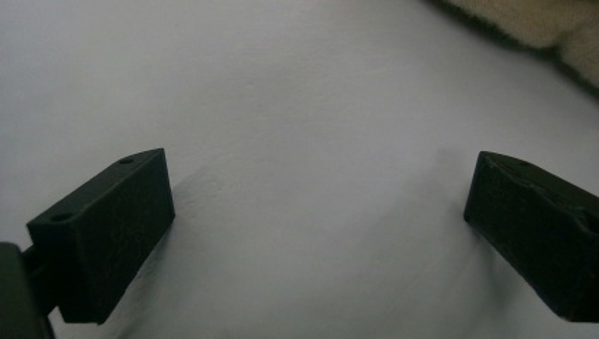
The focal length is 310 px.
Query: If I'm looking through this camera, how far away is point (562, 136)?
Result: about 11.3 cm
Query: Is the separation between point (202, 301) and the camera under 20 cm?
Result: yes
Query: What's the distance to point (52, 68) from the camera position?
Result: about 12.0 cm
